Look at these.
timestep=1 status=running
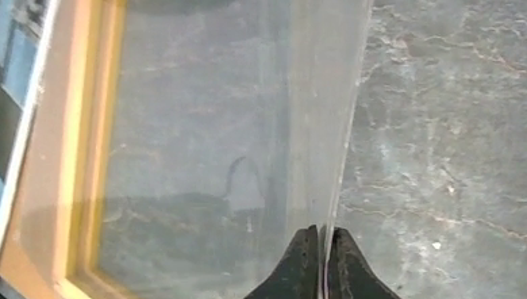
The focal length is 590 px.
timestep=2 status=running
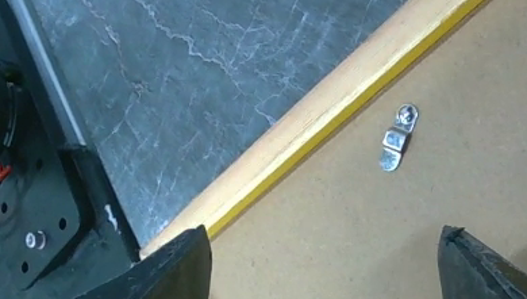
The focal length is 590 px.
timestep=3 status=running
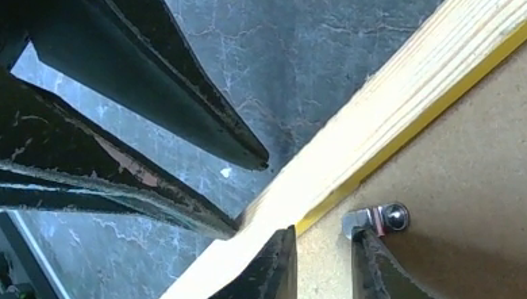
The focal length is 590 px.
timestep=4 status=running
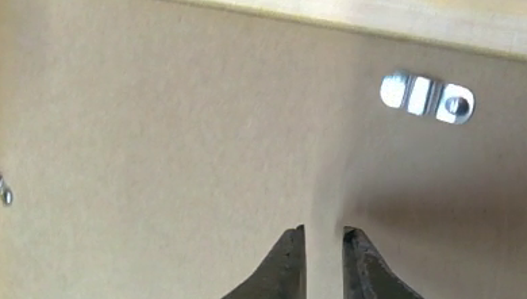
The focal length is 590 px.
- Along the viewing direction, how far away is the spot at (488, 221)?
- About 139 mm
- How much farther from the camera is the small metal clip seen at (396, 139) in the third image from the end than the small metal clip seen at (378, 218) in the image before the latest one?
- 51 mm
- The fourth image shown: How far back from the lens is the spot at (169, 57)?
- About 193 mm
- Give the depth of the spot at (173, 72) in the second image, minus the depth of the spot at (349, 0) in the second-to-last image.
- 126 mm
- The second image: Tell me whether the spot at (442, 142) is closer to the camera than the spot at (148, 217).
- Yes
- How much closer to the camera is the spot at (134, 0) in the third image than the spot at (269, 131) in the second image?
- 92 mm
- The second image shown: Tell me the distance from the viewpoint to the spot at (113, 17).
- About 323 mm
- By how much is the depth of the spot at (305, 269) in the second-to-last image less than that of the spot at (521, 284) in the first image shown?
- 36 mm
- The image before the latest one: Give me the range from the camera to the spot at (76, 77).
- About 180 mm
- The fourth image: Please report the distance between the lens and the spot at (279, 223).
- About 177 mm
